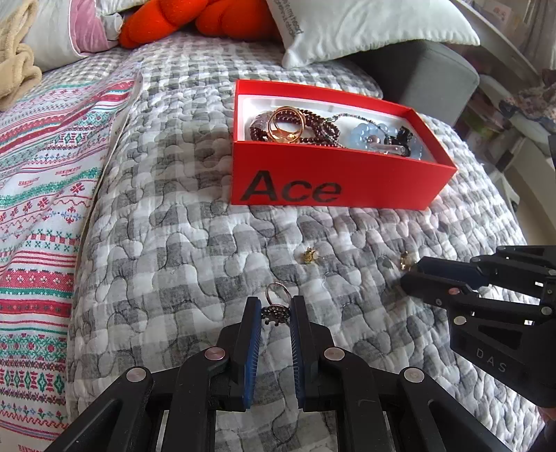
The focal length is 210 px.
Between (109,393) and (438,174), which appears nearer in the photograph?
(109,393)

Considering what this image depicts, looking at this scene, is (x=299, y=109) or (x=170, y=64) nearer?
(x=299, y=109)

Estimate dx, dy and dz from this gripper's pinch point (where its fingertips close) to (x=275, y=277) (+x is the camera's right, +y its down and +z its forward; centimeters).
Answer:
(-0.2, -0.7, 2.8)

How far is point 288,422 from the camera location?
4.26 inches

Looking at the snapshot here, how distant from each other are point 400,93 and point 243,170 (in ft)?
1.310

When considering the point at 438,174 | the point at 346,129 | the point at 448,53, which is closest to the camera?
the point at 438,174

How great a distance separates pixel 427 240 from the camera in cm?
19.9

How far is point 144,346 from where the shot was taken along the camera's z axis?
4.74 inches

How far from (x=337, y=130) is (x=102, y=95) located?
359 millimetres

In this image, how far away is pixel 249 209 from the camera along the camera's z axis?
0.621ft

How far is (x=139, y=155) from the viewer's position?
207 mm

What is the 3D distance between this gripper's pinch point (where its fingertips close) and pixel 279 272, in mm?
33

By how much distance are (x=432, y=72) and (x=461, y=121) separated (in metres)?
1.174

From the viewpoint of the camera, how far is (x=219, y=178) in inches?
7.84

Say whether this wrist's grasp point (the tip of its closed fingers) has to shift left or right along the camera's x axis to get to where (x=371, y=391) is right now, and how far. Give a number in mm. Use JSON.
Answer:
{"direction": "right", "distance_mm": 27}

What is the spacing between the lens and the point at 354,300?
0.158 metres

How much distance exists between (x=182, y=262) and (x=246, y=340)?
0.284 feet

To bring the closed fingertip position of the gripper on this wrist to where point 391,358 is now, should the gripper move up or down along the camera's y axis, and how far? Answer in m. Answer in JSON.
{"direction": "down", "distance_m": 0.043}

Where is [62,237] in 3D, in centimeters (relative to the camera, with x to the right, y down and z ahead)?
(-21.2, 0.3, 18.7)

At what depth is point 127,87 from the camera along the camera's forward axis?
0.993 feet

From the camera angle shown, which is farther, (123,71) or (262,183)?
(123,71)

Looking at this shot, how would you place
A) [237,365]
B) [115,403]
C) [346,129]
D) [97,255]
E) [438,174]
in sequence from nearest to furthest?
[115,403]
[237,365]
[97,255]
[438,174]
[346,129]

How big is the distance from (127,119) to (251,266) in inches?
9.78

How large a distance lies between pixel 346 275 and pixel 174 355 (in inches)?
4.69

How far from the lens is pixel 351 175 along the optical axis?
17.3 cm

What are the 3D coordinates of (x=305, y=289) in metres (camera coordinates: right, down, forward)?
(0.017, 0.034, 0.157)

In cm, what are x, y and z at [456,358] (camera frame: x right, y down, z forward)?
(13.0, 9.1, 14.0)
